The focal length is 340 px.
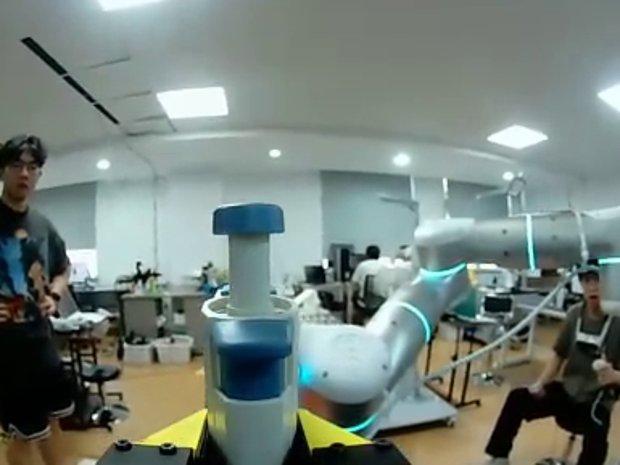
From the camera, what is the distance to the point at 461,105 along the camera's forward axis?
3.01m

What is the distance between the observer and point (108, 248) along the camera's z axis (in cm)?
480.2

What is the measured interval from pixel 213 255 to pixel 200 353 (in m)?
1.82

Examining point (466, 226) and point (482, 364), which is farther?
point (482, 364)

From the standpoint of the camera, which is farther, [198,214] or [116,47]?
[198,214]

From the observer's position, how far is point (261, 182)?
539.0 cm

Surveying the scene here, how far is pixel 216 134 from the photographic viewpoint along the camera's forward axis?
3.65 metres

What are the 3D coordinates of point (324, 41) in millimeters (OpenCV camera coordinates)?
(152, -1324, 2098)

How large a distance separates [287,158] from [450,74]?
9.326ft

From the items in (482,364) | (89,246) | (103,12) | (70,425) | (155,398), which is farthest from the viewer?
(89,246)

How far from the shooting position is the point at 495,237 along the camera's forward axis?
1.891 ft

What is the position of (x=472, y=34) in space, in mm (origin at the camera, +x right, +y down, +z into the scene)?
(1129, -1343, 1818)

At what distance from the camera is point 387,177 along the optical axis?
19.424 feet

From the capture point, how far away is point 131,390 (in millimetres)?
2505

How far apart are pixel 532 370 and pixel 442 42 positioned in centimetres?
325.6

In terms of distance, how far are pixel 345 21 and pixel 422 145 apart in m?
2.61

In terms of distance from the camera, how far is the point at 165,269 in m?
4.93

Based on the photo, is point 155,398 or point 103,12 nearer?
point 103,12

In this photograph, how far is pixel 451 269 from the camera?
0.64 m

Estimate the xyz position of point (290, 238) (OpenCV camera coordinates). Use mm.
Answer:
(-304, 103, 5435)

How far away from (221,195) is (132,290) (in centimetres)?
209.5

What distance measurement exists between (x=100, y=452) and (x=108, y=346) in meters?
2.45

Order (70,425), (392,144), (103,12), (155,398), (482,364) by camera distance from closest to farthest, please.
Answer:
(103,12), (70,425), (155,398), (482,364), (392,144)
